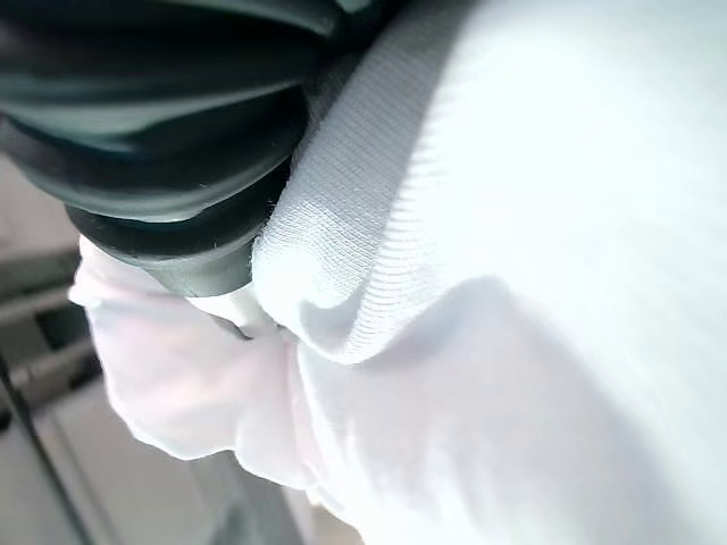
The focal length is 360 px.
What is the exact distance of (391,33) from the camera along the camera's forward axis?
0.063 metres

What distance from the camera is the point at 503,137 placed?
0.074 metres

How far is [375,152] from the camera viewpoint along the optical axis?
0.236 ft

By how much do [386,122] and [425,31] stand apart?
15 millimetres

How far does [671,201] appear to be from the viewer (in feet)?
0.248

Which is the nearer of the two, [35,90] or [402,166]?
[35,90]

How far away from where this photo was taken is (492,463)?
8.4cm

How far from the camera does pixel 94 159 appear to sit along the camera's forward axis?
0.220 feet

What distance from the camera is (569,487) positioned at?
0.075 m

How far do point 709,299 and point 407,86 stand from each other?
7.5 cm

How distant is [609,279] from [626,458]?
0.035 metres

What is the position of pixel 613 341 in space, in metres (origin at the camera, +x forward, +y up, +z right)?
(0.065, -0.009, 0.047)

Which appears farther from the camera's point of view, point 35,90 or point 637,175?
point 637,175

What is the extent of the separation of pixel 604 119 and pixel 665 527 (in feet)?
0.258

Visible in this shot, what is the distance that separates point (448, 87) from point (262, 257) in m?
0.046

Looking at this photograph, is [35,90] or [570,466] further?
[570,466]

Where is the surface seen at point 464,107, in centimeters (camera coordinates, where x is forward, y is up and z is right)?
(6.6, 3.3, 2.1)

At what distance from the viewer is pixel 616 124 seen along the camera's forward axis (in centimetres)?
7.2

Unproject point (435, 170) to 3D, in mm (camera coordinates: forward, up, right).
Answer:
(74, 24, 18)

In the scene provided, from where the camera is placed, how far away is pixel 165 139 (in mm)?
66
